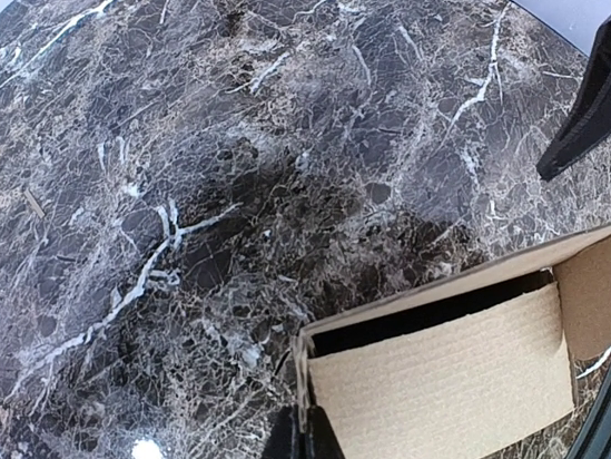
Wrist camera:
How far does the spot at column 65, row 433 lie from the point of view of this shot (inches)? Its depth is about 7.8 in.
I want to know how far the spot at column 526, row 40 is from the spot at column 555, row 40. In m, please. It comes to 0.047 m.
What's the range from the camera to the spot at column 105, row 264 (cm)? Roughly 23.1 cm.
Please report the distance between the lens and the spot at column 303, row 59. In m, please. Estimated at 0.281 m.
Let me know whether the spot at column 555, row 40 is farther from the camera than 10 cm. yes
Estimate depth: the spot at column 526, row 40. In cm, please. Around 30.7 cm.
